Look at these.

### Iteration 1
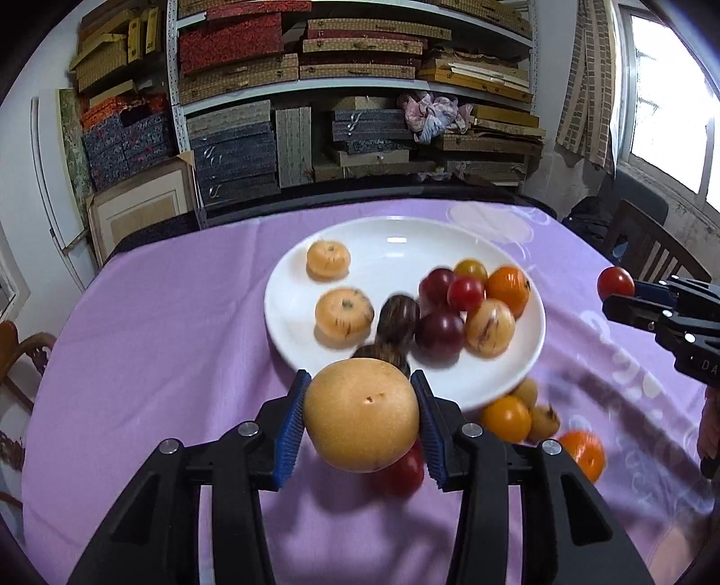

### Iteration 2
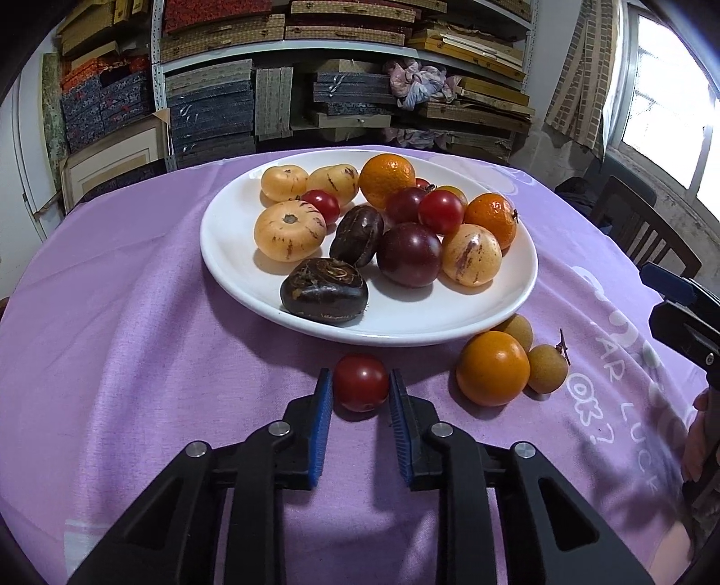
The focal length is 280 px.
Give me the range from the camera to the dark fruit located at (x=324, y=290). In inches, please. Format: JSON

{"estimate_in": 5.3}

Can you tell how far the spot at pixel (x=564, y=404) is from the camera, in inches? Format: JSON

{"estimate_in": 5.3}

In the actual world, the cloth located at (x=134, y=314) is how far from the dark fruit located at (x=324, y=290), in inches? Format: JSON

{"estimate_in": 4.5}

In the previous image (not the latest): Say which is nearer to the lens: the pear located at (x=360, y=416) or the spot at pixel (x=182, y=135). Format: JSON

{"estimate": "pear located at (x=360, y=416)"}

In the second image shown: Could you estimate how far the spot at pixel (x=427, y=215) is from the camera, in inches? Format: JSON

{"estimate_in": 6.5}

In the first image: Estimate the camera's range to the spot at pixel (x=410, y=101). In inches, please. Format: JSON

{"estimate_in": 41.8}

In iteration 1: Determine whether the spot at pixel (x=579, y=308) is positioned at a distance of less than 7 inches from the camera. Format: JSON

{"estimate": false}

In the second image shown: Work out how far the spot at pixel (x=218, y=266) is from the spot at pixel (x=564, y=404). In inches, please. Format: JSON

{"estimate_in": 8.9}

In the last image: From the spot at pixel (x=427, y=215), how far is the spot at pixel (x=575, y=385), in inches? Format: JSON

{"estimate_in": 6.2}

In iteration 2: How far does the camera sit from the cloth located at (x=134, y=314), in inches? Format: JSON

{"estimate_in": 4.7}

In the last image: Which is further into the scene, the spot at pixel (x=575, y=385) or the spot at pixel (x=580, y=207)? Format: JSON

{"estimate": "spot at pixel (x=580, y=207)"}

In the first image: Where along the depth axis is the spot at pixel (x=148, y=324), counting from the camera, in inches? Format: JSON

{"estimate_in": 10.0}

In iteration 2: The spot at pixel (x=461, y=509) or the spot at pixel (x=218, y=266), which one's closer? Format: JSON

{"estimate": "spot at pixel (x=461, y=509)"}

